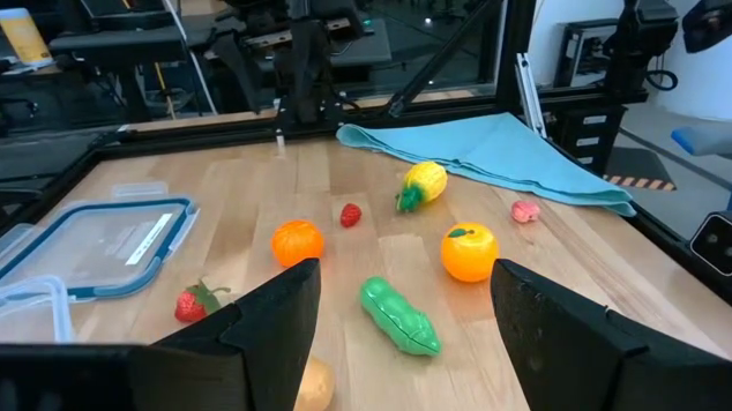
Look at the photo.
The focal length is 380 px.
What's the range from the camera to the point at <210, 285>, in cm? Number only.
36.9
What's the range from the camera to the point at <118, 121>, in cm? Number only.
314.0
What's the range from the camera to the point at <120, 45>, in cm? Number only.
87.9
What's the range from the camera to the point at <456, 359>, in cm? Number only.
28.6
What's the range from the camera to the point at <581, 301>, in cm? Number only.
7.6
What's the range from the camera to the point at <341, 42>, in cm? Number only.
42.0
